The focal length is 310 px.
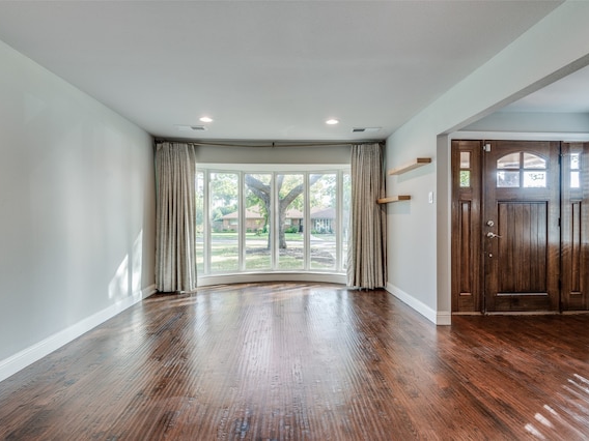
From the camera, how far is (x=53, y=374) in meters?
2.43

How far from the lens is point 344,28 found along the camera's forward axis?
2.13 metres

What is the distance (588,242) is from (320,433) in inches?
167

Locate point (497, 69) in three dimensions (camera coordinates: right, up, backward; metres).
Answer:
(1.64, 1.22, -2.51)

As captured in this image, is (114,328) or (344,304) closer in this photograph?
(114,328)

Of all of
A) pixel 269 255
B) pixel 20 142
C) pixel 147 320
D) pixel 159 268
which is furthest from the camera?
pixel 269 255

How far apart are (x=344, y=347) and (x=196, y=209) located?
139 inches

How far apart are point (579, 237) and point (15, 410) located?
5747 mm

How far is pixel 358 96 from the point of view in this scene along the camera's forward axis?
333 centimetres

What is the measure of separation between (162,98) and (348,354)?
323 centimetres

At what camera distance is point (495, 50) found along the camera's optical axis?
242 cm

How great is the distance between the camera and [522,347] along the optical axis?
2888 millimetres

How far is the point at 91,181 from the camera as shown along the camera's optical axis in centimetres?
341

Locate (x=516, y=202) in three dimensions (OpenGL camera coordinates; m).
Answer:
(2.78, 0.23, -3.88)

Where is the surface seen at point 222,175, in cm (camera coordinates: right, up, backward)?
(-132, 82, -570)

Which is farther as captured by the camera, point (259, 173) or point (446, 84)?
point (259, 173)

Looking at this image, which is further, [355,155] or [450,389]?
[355,155]

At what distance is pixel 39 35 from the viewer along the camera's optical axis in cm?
225

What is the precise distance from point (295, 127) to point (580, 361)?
3951mm

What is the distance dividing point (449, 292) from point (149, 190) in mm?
4436

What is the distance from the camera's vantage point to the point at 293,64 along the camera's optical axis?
103 inches

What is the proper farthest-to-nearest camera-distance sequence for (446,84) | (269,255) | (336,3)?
1. (269,255)
2. (446,84)
3. (336,3)

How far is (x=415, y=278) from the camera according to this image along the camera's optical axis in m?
4.14
